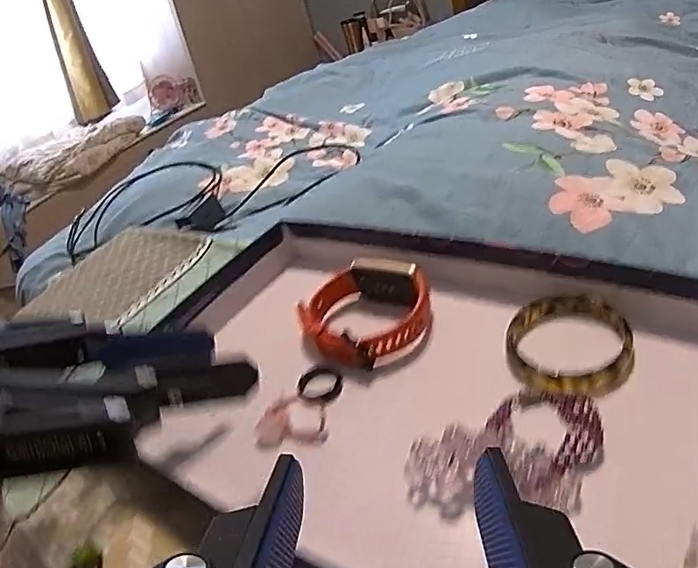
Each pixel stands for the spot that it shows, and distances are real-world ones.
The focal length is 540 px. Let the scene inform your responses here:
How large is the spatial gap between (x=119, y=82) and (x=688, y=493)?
2.844 metres

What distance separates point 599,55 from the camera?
33.53 inches

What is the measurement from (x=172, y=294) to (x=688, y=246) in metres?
0.423

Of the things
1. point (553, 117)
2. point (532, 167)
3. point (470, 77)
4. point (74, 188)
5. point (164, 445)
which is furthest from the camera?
point (74, 188)

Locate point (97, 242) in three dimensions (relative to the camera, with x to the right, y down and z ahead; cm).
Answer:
(-45.4, -8.2, 89.7)

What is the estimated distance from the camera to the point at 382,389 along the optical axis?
25.4 centimetres

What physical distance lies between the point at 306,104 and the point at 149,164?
36.5 cm

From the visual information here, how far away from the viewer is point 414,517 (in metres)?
0.192

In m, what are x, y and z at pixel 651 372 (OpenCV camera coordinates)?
(0.138, 0.038, 0.216)

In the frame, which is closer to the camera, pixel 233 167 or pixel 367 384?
pixel 367 384

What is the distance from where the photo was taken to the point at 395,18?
2353mm

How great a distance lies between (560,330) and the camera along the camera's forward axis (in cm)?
25.3

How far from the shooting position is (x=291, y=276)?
364 millimetres

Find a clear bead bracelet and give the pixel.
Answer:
(447, 462)

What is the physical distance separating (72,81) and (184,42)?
57.4cm

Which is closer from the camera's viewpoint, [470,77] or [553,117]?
[553,117]

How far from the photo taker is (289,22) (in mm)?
2706

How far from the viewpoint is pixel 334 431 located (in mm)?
240
